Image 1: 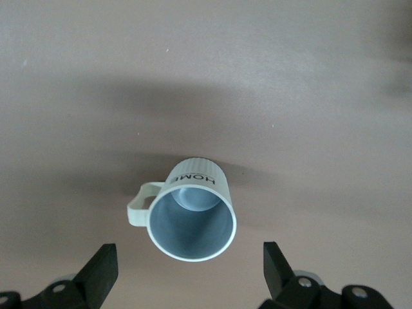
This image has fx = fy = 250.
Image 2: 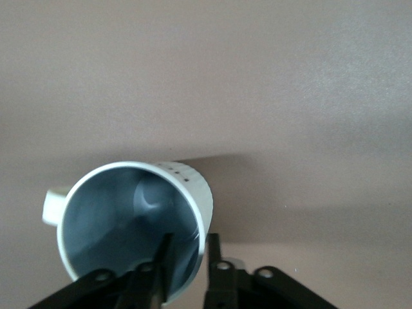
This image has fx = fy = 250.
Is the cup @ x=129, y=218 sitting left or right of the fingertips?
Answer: Left.
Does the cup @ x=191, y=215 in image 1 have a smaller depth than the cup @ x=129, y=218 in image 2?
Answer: Nope.
